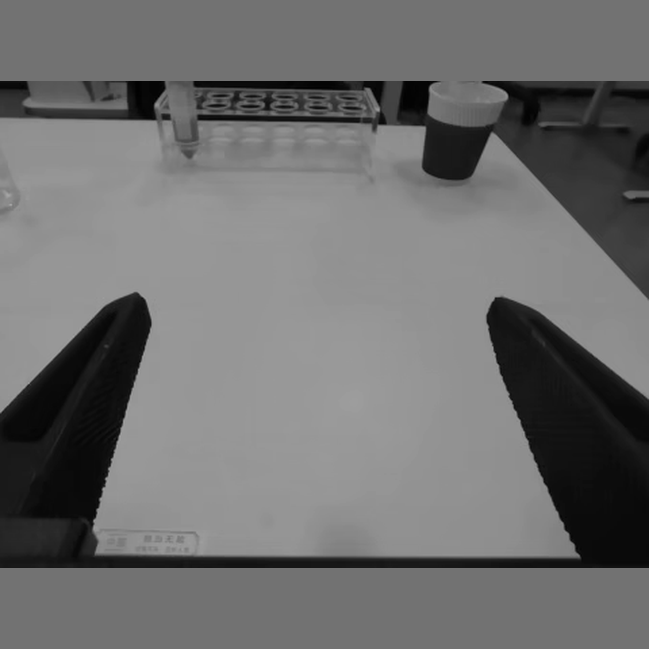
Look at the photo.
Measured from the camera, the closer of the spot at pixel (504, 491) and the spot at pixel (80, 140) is the spot at pixel (504, 491).
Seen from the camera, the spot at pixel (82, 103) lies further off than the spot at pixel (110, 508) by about 1690 mm.
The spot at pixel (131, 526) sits 211 mm from the camera.
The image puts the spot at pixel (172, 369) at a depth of 286 mm.
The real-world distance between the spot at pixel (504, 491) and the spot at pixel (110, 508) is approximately 210 mm.
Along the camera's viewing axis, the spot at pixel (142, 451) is 242 mm out.
